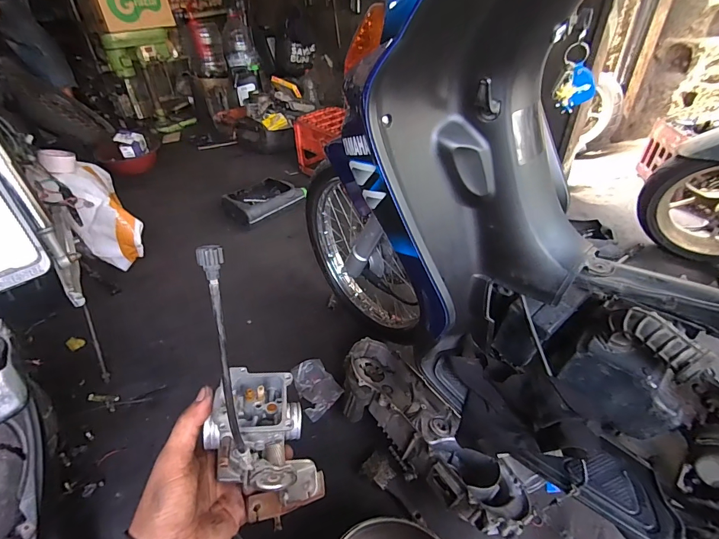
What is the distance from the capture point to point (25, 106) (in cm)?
173.7

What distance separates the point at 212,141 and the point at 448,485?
7.083 ft

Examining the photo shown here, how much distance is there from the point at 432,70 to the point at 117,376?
1.02 metres

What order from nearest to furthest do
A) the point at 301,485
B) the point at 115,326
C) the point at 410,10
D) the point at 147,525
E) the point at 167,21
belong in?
the point at 147,525 → the point at 301,485 → the point at 410,10 → the point at 115,326 → the point at 167,21

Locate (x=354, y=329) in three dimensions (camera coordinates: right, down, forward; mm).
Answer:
(-14, 170, 1090)

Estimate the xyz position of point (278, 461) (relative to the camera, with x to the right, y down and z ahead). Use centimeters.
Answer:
(-7.1, 16.8, 33.4)

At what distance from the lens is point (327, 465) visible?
83.1 cm

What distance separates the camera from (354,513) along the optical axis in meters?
0.78

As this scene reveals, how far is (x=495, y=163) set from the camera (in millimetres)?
547

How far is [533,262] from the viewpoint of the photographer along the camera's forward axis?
582mm

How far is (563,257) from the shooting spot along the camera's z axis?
0.57 meters

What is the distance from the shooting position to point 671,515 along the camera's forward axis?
530 mm

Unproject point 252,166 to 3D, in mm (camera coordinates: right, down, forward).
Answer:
(-559, -537, 1983)

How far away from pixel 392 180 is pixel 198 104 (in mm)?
2543

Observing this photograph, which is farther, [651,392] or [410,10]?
[651,392]

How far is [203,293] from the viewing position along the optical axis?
3.779 ft

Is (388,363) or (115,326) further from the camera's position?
(115,326)

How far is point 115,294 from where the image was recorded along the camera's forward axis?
117.1 cm

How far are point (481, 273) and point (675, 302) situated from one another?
10.42 inches

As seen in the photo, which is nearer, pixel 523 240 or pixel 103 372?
pixel 523 240

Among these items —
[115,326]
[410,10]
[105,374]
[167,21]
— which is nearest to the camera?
[410,10]

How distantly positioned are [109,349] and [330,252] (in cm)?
67.3

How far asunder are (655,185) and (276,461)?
1547 millimetres
